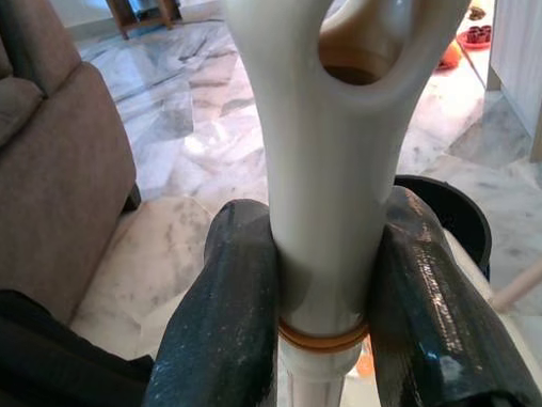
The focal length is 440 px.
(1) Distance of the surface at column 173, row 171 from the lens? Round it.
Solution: That's 1.46 m.
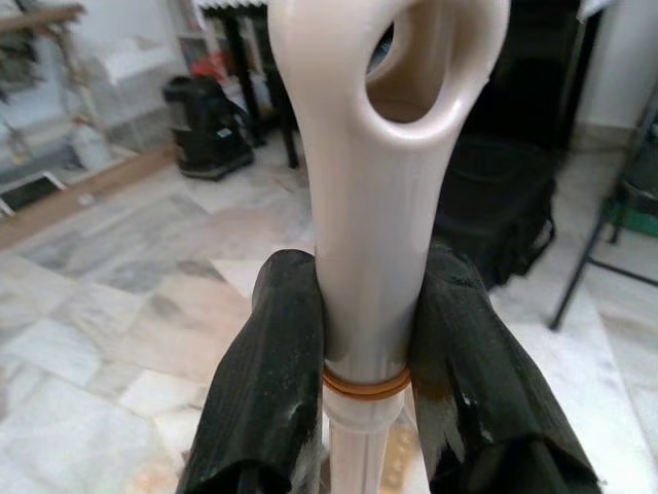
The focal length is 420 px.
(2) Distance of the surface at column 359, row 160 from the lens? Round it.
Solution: That's 0.06 m.
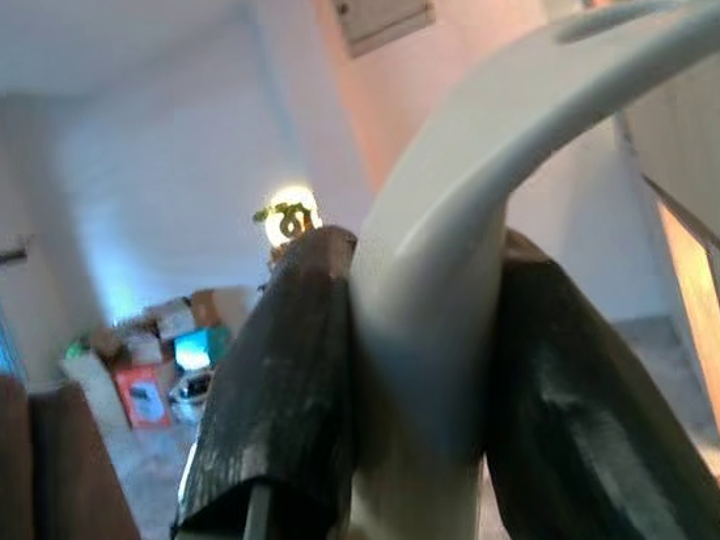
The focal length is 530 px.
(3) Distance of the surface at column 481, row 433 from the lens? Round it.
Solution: That's 0.07 m.
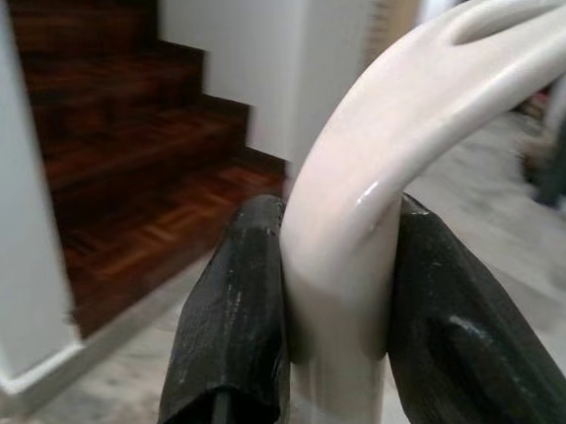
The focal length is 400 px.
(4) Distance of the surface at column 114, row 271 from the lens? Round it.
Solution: That's 0.92 m.
